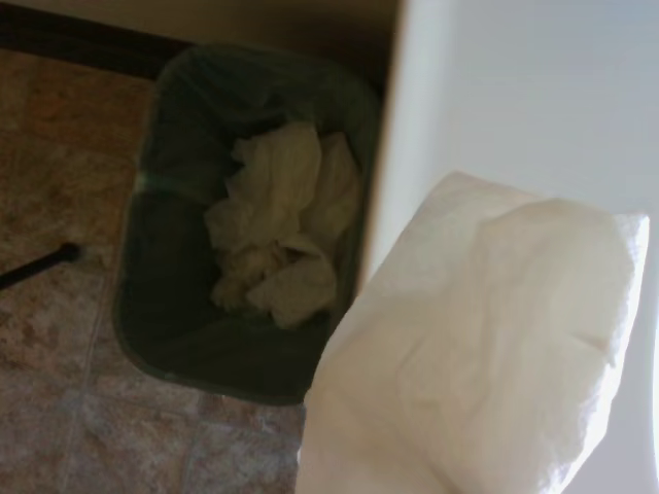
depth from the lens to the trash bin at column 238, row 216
approximately 89.4 cm

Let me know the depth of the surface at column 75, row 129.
approximately 114.6 cm

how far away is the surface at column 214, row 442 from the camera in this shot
approximately 110.9 cm

